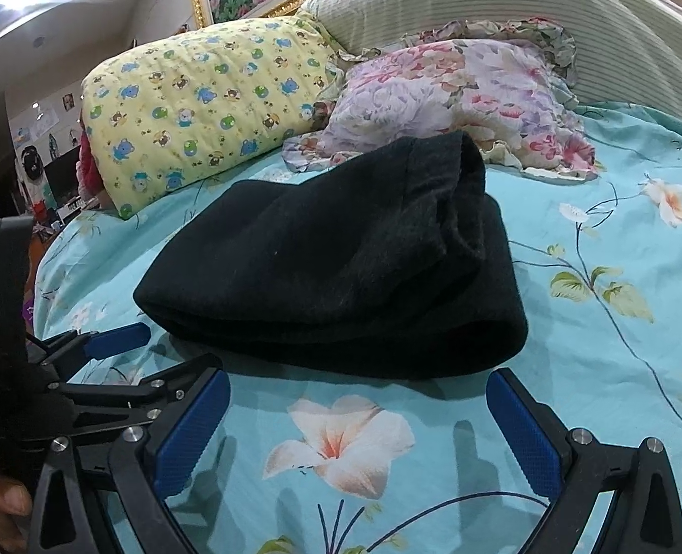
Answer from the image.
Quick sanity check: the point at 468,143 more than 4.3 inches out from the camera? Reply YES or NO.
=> YES
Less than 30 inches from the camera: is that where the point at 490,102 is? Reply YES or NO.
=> YES
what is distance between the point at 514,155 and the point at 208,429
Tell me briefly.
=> The point at 514,155 and the point at 208,429 sit about 15.6 inches from each other.
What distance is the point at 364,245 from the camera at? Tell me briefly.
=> The point at 364,245 is at a depth of 5.7 inches.
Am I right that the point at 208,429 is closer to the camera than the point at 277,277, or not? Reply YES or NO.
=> YES
